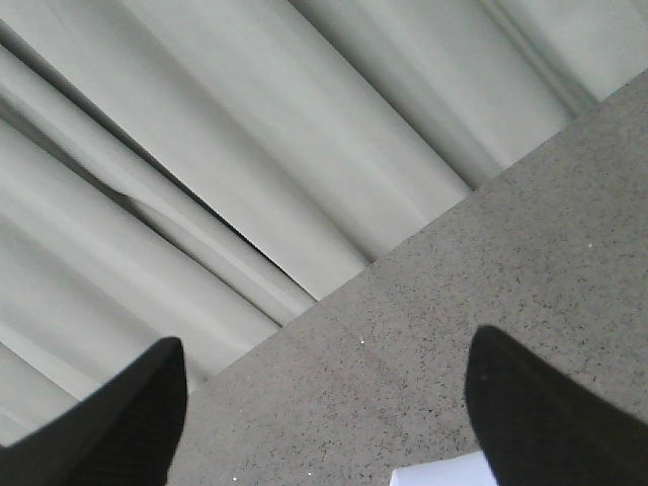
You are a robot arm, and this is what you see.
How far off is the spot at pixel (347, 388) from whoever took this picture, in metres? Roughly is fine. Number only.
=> 0.52
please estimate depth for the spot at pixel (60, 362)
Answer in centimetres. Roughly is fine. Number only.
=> 78
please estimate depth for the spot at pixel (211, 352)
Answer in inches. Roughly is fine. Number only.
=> 31
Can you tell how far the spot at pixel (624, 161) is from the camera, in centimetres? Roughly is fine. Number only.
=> 47
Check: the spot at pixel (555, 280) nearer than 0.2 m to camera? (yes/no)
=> No.
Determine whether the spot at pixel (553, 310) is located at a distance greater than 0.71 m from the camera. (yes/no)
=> No.
